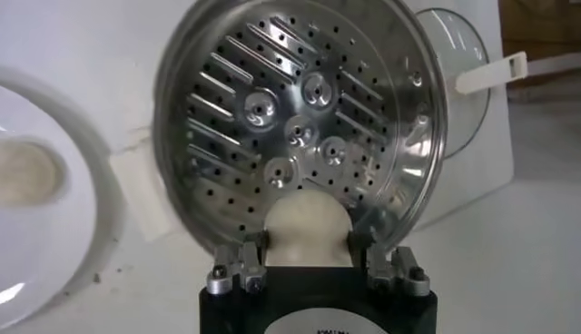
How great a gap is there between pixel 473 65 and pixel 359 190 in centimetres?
45.0

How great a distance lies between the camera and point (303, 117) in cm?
34.3

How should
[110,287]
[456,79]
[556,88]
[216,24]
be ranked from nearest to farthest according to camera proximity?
[216,24] < [110,287] < [456,79] < [556,88]

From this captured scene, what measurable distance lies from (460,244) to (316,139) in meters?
0.35

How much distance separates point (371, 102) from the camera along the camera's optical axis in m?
0.38

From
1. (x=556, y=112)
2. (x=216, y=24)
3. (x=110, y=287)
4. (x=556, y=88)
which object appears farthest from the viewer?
(x=556, y=88)

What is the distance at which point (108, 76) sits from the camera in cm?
39.5

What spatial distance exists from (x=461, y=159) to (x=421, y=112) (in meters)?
0.36

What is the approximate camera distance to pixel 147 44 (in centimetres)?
40.8

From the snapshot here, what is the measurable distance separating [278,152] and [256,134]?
0.03 meters

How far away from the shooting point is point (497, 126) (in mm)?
667

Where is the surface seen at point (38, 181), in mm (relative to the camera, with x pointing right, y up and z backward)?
(-325, -16, -375)

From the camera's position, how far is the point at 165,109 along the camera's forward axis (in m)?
0.24

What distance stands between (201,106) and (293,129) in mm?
103

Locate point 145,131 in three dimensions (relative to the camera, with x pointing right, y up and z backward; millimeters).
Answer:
(-209, 53, -418)

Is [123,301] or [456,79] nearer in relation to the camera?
[123,301]

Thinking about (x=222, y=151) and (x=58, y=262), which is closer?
(x=222, y=151)

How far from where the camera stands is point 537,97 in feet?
4.57

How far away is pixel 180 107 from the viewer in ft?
0.95

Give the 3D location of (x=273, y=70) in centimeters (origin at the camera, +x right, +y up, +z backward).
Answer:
(-2.2, 10.7, -32.4)

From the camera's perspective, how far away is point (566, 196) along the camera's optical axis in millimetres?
540

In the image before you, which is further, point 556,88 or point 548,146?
point 556,88

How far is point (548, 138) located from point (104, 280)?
3.750ft
